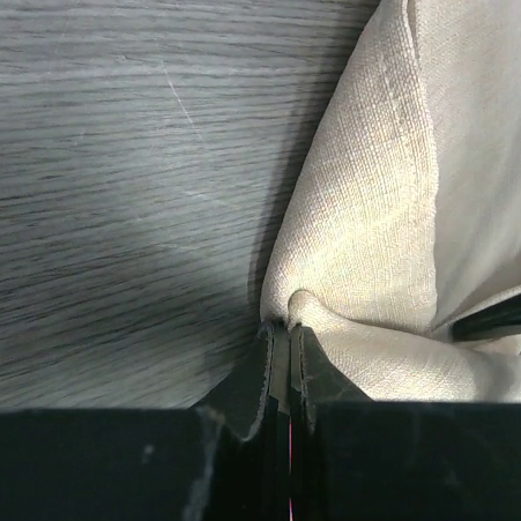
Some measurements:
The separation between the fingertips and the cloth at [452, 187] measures 0.095 metres.
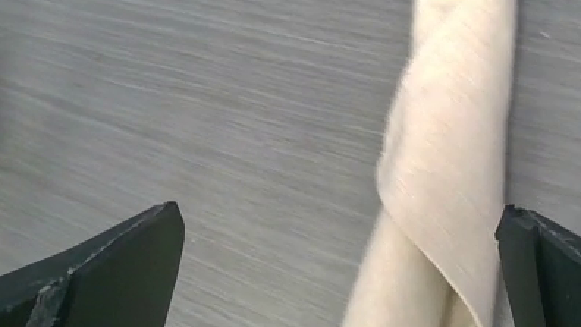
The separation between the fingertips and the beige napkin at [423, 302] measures 0.164 metres.
